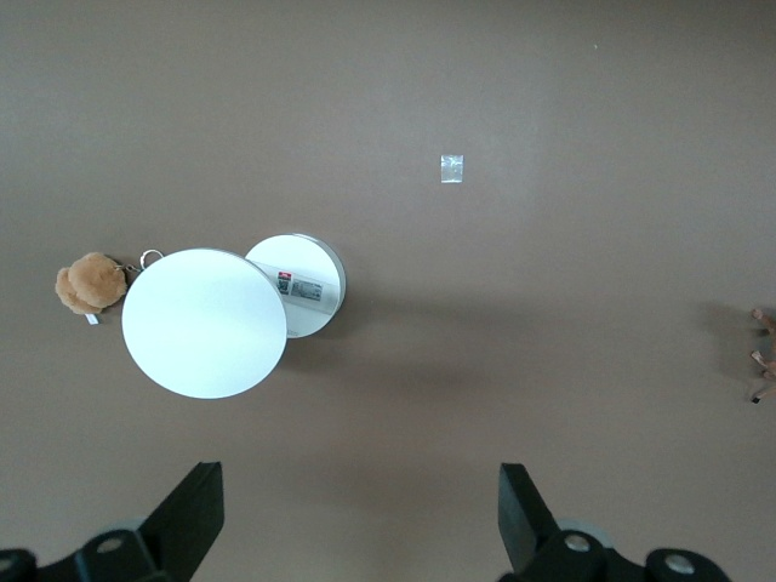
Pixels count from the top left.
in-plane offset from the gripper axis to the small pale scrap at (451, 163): 76 millimetres to the right / 178 millimetres up.
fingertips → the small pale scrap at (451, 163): 423 millimetres.
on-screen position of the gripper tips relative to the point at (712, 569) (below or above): Above.
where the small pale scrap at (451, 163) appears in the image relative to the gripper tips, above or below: Above.
